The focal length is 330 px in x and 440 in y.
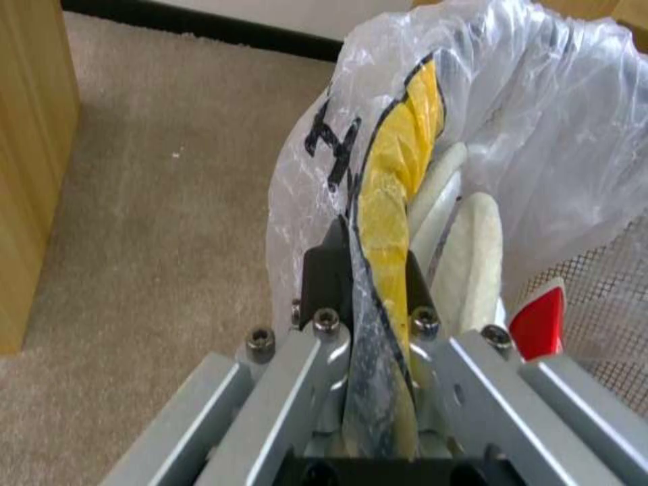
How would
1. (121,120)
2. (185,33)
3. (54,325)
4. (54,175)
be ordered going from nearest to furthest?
(54,325), (54,175), (121,120), (185,33)

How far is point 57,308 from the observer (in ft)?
1.428

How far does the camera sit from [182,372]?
440mm

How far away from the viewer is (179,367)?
443 mm

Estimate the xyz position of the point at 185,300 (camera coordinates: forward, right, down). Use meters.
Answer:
(0.494, -0.206, 0.061)

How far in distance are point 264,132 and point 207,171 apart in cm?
16.9

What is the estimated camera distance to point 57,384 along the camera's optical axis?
1.287ft

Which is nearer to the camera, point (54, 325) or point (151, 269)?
point (54, 325)

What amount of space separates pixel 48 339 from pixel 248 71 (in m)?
0.647

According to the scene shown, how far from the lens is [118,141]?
612 mm

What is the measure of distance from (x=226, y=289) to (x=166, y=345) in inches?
4.23

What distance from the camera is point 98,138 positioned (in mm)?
601

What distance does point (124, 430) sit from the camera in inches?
15.32

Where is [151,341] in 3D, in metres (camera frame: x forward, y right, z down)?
(0.449, -0.235, 0.098)

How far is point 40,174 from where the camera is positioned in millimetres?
455

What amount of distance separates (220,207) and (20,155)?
276 mm

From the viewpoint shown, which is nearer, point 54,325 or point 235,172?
point 54,325

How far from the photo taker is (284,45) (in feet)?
3.126

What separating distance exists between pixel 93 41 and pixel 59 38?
24.2 cm

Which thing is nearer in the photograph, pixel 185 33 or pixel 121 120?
pixel 121 120

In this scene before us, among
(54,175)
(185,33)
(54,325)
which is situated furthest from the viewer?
(185,33)

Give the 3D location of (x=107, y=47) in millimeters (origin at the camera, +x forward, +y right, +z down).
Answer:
(745, -492, -342)

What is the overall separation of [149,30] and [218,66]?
19.0 centimetres
